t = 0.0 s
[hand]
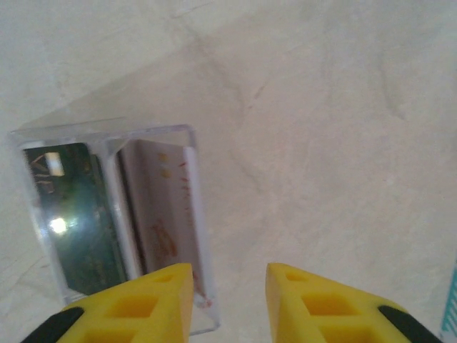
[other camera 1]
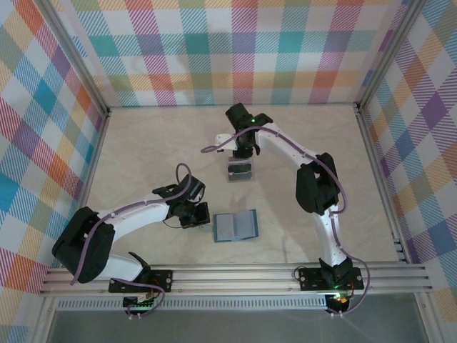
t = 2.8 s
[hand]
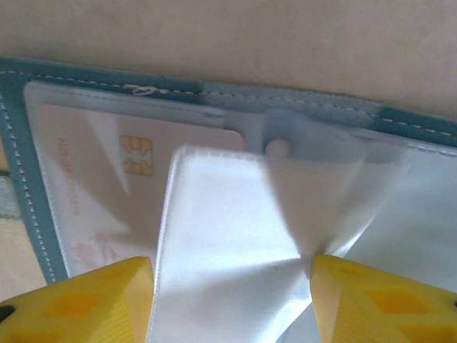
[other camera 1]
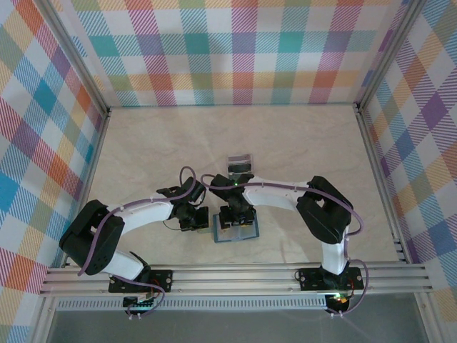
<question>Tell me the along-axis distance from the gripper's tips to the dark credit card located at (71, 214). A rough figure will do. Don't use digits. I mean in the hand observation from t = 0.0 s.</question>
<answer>three centimetres</answer>
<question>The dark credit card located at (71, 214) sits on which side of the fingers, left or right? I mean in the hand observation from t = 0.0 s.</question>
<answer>left</answer>
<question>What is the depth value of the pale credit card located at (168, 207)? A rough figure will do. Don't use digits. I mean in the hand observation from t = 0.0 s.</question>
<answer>fourteen centimetres</answer>
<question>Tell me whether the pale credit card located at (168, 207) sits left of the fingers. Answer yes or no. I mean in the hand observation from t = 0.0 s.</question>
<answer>yes</answer>
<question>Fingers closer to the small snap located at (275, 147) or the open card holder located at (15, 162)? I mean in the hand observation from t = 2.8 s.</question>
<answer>the small snap</answer>
